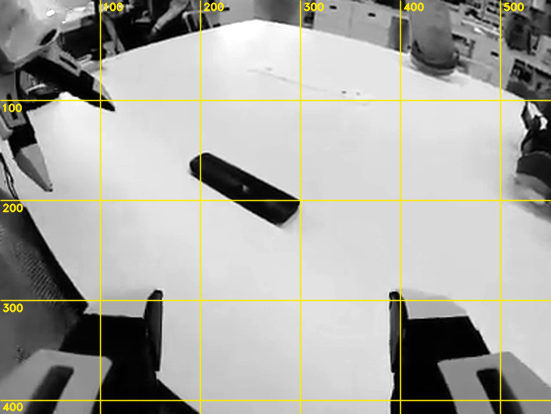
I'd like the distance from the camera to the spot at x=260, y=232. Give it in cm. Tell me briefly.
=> About 31.7 centimetres from the camera.
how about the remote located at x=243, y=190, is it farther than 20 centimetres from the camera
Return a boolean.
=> True
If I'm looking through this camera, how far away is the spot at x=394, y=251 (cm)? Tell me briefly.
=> Depth: 30.5 centimetres.
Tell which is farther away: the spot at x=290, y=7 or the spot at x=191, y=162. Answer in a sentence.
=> The spot at x=290, y=7 is further away.
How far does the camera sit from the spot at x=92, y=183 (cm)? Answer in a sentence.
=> It's roughly 34.9 centimetres from the lens.
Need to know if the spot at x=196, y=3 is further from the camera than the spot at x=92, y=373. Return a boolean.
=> True
